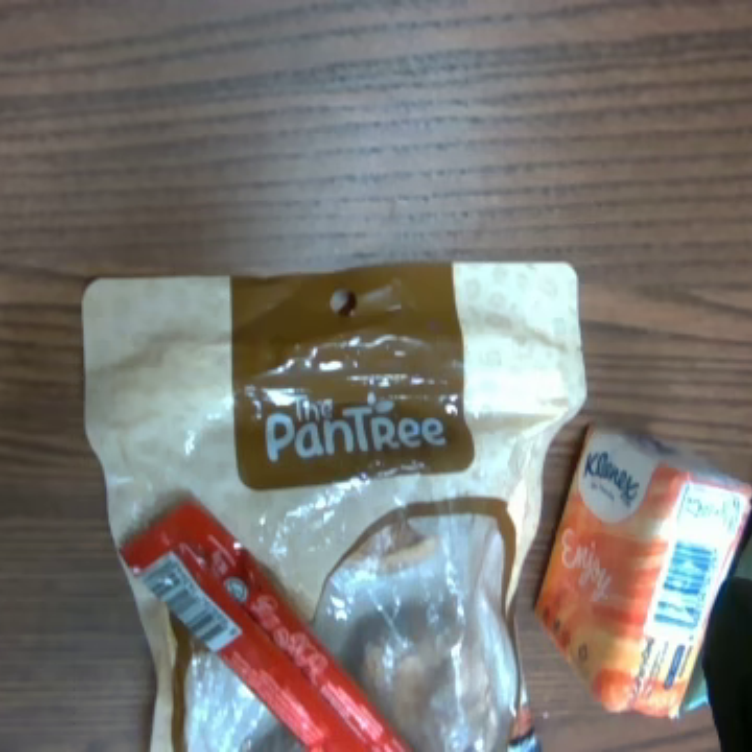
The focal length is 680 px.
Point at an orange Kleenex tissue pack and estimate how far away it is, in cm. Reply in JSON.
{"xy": [656, 510], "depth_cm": 19.0}
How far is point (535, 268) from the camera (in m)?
0.219
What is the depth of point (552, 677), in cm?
25.3
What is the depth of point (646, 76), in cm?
21.4
